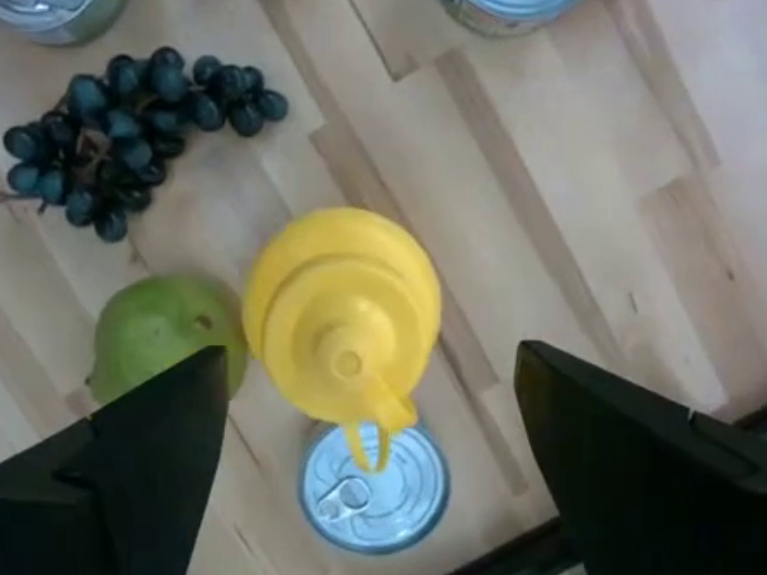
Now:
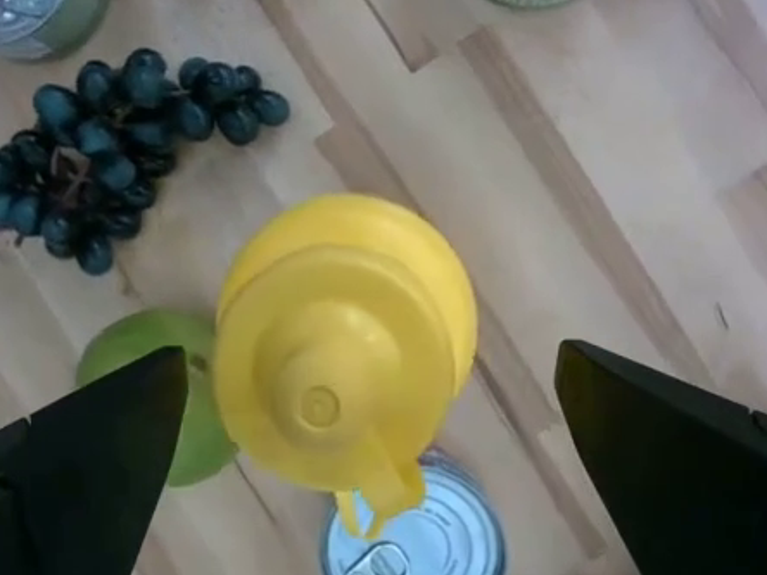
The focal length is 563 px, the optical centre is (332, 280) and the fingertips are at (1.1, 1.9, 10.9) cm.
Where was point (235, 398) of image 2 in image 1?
[283, 357]
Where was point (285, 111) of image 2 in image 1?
[285, 108]
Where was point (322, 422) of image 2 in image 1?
[350, 373]
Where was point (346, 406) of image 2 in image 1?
[364, 363]
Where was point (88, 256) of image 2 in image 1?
[106, 226]
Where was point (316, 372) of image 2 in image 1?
[345, 341]
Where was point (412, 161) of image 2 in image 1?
[390, 158]
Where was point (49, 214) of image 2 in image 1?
[75, 188]
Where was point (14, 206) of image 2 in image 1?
[42, 178]
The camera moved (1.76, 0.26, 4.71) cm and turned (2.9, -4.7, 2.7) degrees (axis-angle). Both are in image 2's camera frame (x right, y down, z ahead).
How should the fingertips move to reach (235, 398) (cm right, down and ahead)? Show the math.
Same point in image 1: (283, 357)
Lens distortion: small
Corrected for the turn = (283, 357) rotated by (-2.9, 4.7, -2.7) degrees = (333, 387)
Parallax in x = 333 − 235 = 98 px
Pixels from centre = 333 − 332 = 1 px
Depth = (focal length × move right − pixels from centre × move ahead) ÷ parallax = (563 × 1.76 − 1 × 4.71) ÷ 98 = (990.88 − 4.71) ÷ 98 = 986.17 ÷ 98 = 10.1 cm
Right of the camera = (x − centre x) × depth ÷ focal length = (235 − 332) × 10.1 ÷ 563 = -1.7 cm
Down from the camera = (y − centre y) × depth ÷ focal length = (398 − 280) × 10.1 ÷ 563 = 2.1 cm
From the fingertips = (right, down, depth) − fingertips = (-1.7, 2.1, 10.1) − (1.1, 1.9, 10.9) = (-2.8, 0.2, -0.8) cm
If I closed now, would that point be between the fingertips? maybe
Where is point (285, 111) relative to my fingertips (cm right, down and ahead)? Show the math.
Same point in image 1: (285, 108)
Lens distortion: small
Corrected for the turn = (285, 108) rotated by (-2.9, 4.7, -2.7) degrees = (324, 141)
Parallax in x = 324 − 285 = 39 px
Pixels from centre = 324 − 332 = -8 px
Depth = (focal length × move right − pixels from centre × move ahead) ÷ parallax = (563 × 1.76 − (-8) × 4.71) ÷ 39 = (990.88 − (-37.68)) ÷ 39 = 1028.56 ÷ 39 = 26.4 cm
Right of the camera = (x − centre x) × depth ÷ focal length = (285 − 332) × 26.4 ÷ 563 = -2.2 cm
Down from the camera = (y − centre y) × depth ÷ focal length = (111 − 280) × 26.4 ÷ 563 = -7.9 cm
From the fingertips = (right, down, depth) − fingertips = (-2.2, -7.9, 26.4) − (1.1, 1.9, 10.9) = (-3.3, -9.8, 15.5) cm
If I closed now, would that point be between the fingertips? no
